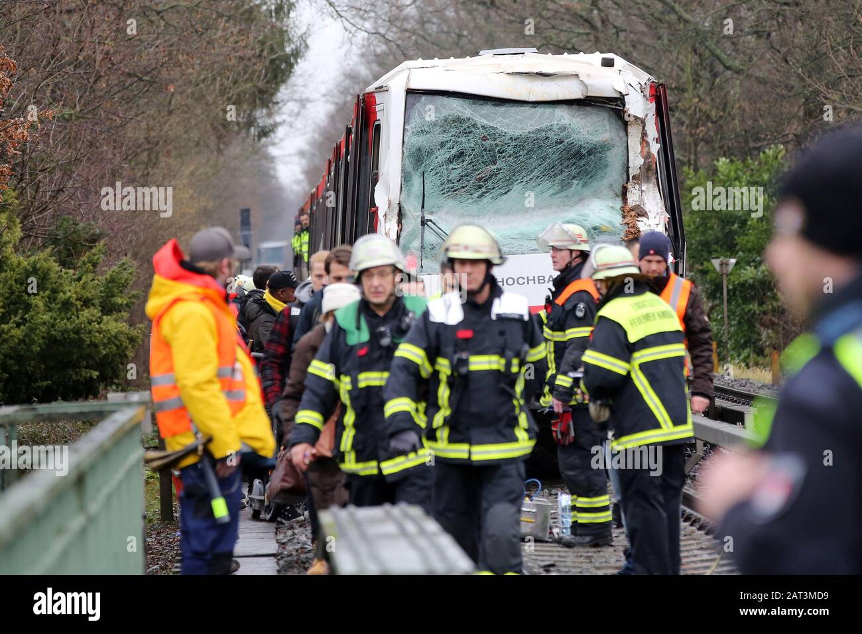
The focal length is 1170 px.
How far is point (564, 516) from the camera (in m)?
8.219
